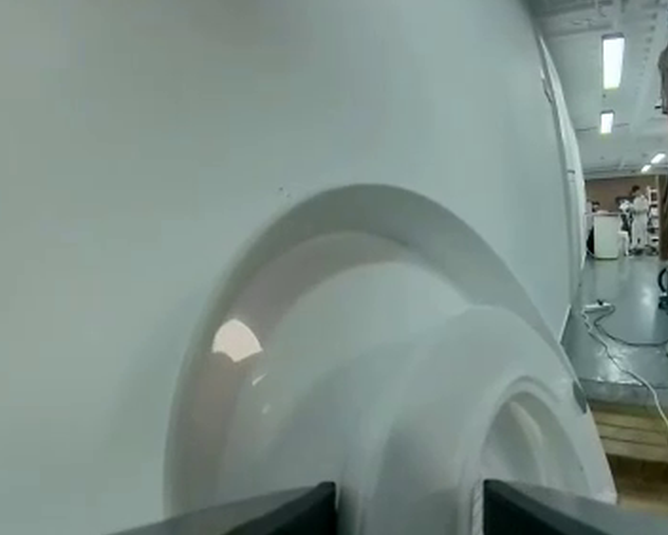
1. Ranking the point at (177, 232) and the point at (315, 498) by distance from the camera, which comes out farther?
the point at (177, 232)
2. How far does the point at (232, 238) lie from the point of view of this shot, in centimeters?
around 17.0 cm
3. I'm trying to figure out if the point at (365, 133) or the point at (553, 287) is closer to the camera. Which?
the point at (365, 133)
